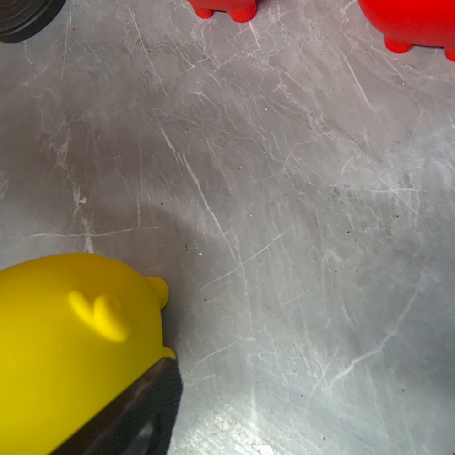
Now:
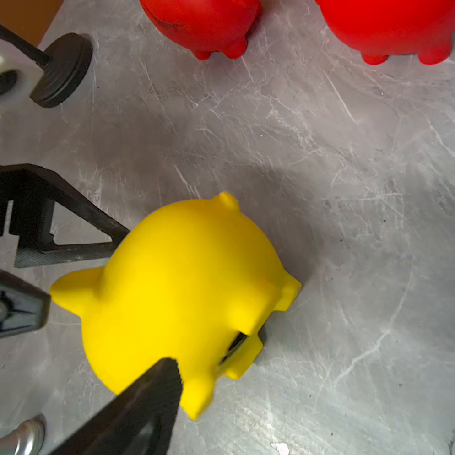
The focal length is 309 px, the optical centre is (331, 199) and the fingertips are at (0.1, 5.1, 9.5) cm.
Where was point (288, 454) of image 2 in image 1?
out of view
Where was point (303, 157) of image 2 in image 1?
[312, 138]
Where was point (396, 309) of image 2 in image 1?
[403, 310]
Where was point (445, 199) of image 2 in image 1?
out of view
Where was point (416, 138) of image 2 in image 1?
[436, 135]
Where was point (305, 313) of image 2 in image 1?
[303, 305]
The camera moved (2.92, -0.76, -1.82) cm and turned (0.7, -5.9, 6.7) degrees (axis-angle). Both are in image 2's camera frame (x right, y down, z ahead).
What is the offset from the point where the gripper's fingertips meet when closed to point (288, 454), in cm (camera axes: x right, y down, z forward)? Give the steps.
Match in image 1: out of view, so can't triangulate
Depth by eye ≈ 20.0 cm
Right of the camera ≈ -2.8 cm
Down from the camera ≈ 15.5 cm
Offset = (right, down, depth) − fingertips = (-2.8, 15.5, 20.0) − (0.1, 5.1, 9.5) = (-2.9, 10.4, 10.5) cm
Is that point where the fingertips would close? no
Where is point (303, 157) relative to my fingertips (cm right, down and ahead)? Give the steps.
Match in image 1: (312, 138)
Lens distortion: small
Without the rotation = (312, 138) rotated by (-0.7, 5.9, -6.7) degrees = (337, 143)
Disparity in x = 337 − 303 = 34 px
Pixels from centre = 337 − 331 = 6 px
Depth = (focal length × move right − pixels from centre × move ahead) / disparity = (309 × 2.92 − 6 × (-1.82)) / 34 = (902.28 − (-10.92)) / 34 = 913.2 / 34 = 26.9 cm
Right of the camera ≈ -2.4 cm
Down from the camera ≈ -3.4 cm
Offset = (right, down, depth) − fingertips = (-2.4, -3.4, 26.9) − (0.1, 5.1, 9.5) = (-2.5, -8.5, 17.4) cm
Is that point where the fingertips would close? no
